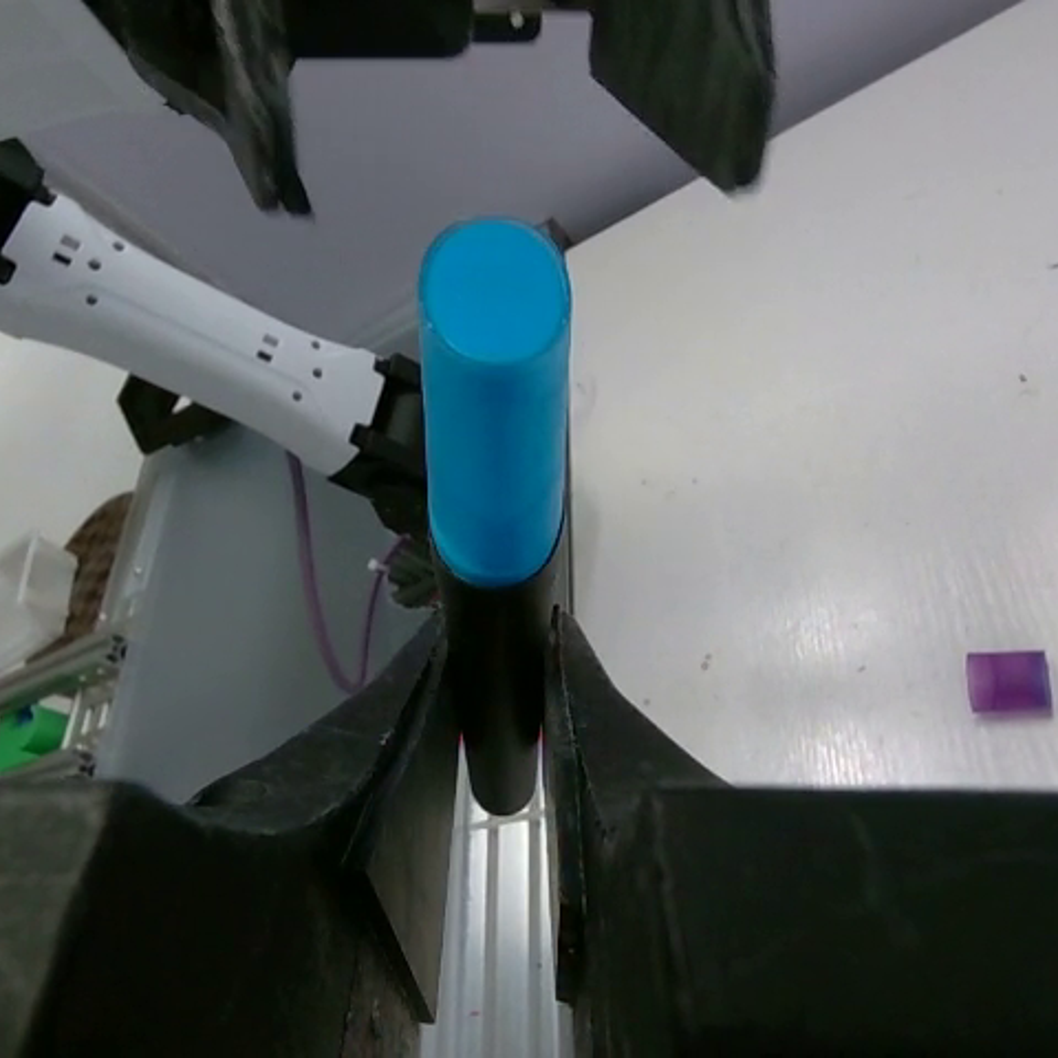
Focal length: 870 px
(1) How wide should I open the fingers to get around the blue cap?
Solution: 1.4 centimetres.
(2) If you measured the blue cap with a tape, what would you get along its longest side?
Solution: 4.2 centimetres.
